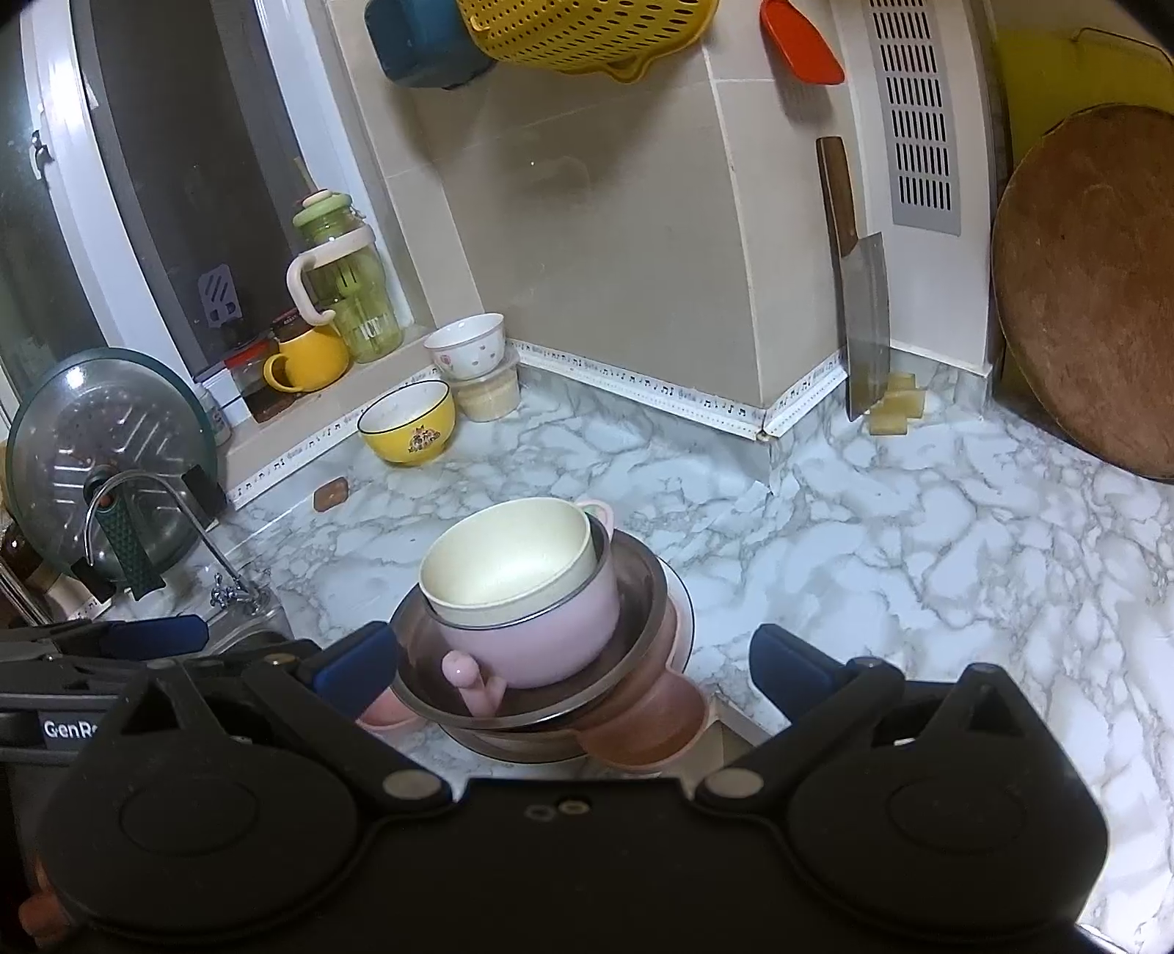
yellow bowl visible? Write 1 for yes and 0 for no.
1

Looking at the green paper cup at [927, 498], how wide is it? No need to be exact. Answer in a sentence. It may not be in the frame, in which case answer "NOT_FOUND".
NOT_FOUND

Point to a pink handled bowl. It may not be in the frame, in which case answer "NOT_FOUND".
[544, 639]

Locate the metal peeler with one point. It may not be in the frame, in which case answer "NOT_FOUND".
NOT_FOUND

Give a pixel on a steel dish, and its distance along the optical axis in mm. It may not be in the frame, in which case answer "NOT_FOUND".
[646, 588], 337 millimeters

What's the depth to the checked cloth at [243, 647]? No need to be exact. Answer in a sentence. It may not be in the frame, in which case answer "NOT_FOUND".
NOT_FOUND

